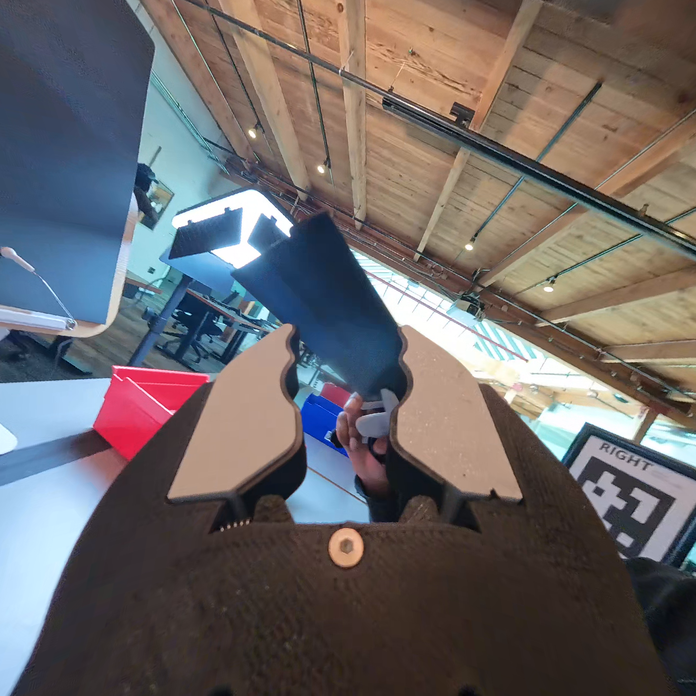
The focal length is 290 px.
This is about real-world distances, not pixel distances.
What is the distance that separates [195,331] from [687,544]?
363.5cm

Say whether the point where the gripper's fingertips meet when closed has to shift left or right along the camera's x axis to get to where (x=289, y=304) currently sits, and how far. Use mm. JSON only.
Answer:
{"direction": "left", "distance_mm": 35}

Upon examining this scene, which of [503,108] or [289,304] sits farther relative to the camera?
[503,108]

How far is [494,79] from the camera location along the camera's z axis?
2026mm

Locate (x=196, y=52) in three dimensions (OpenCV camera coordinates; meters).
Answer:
(-1.946, -3.787, 3.745)

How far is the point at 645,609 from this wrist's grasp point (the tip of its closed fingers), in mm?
459

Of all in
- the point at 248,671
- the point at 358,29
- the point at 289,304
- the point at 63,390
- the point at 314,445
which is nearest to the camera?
the point at 248,671

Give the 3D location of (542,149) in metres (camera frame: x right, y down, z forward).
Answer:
(1.702, -1.733, 2.550)

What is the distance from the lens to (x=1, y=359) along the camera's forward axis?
167.1cm

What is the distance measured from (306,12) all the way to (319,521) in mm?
3887

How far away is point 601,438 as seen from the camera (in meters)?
0.703

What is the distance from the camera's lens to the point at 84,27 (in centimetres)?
35.1

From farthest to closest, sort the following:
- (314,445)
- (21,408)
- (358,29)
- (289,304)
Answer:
(358,29)
(314,445)
(21,408)
(289,304)

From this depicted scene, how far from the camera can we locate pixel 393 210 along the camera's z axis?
15.643 ft

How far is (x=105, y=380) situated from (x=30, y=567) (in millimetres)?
436

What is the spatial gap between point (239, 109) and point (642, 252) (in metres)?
5.590

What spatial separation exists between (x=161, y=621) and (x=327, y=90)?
4.315m

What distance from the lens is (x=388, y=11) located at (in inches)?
88.16

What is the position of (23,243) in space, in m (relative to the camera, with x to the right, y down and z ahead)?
(-0.347, -0.111, 0.311)

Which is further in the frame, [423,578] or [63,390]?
[63,390]

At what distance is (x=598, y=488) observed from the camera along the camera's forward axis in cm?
66.5

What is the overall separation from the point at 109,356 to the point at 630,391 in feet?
23.488

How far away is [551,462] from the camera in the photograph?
0.225 ft

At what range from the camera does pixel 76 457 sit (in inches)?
15.24

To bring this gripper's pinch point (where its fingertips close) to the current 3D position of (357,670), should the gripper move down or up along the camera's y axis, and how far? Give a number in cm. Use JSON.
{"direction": "down", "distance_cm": 5.1}

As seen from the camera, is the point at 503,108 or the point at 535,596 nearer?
the point at 535,596

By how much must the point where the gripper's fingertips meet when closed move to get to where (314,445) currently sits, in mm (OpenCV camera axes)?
(-106, 315, 772)
